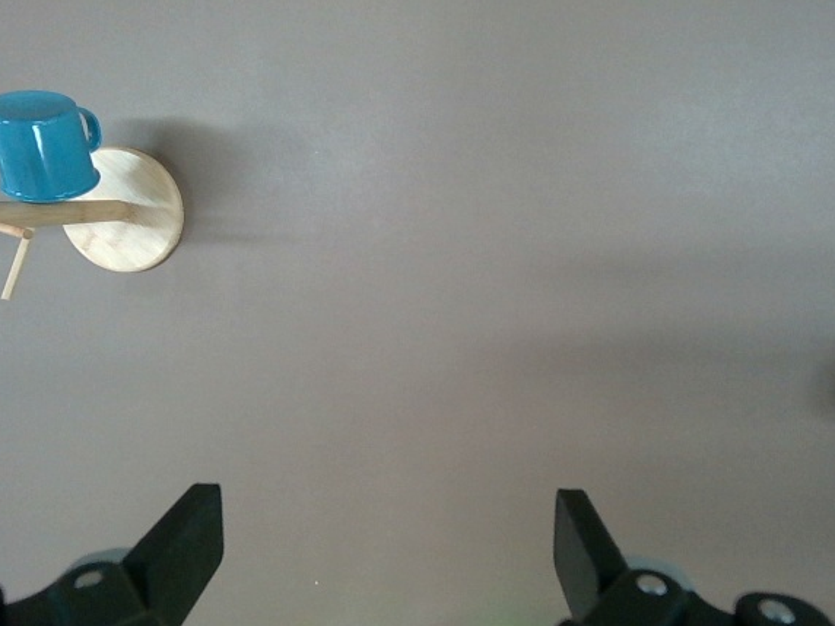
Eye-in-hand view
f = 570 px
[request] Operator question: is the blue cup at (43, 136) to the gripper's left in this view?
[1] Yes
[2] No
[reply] [1] Yes
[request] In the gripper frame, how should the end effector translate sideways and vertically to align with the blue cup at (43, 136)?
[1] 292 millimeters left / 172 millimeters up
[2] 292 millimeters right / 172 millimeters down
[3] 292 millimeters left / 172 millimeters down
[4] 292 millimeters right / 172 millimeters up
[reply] [1] 292 millimeters left / 172 millimeters up
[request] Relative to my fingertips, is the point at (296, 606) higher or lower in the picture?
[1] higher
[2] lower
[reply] [2] lower
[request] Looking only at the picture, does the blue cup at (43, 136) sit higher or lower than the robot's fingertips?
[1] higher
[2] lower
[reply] [1] higher
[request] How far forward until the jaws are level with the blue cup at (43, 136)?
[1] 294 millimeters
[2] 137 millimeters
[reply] [1] 294 millimeters
